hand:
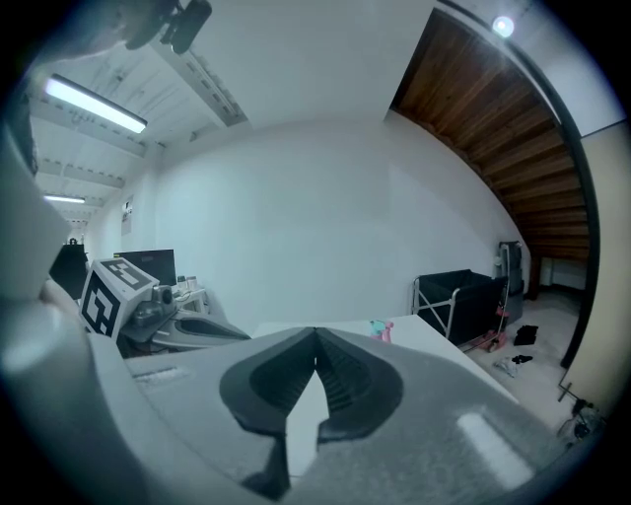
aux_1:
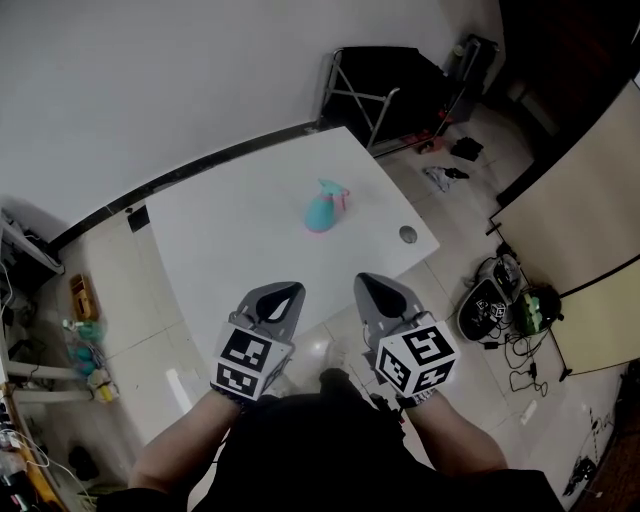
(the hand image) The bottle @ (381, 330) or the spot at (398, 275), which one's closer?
The bottle @ (381, 330).
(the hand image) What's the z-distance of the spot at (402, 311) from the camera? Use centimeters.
133 cm.
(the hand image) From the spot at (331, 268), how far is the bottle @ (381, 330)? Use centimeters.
104 cm.
